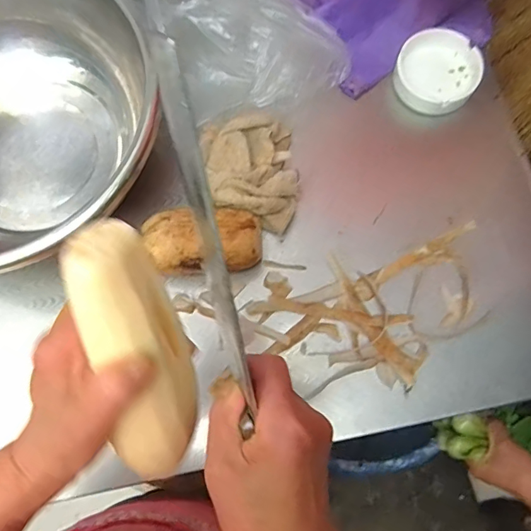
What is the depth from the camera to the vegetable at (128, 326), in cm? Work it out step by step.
Edge pixels: (97, 221), (173, 474)
Actual size across the view ≈ 15.8 cm
Size in the image = √((173 - 97)² + (474 - 221)²) = 264 px
Focal length ≈ 470 px
Distance from the camera = focal length · actual size / size in the image = 470 · 15.8 / 264 = 28.1 cm
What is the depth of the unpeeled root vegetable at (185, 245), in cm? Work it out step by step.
Edge pixels: (143, 239), (261, 234)
Actual size across the view ≈ 13.2 cm
Size in the image = √((261 - 143)² + (239 - 234)²) = 118 px
Distance from the camera = focal length · actual size / size in the image = 470 · 13.2 / 118 = 52.6 cm
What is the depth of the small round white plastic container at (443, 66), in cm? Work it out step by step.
Edge pixels: (392, 72), (484, 72)
Actual size across the view ≈ 11.5 cm
Size in the image = 484 - 392 = 92 px
Distance from the camera = focal length · actual size / size in the image = 470 · 11.5 / 92 = 58.8 cm
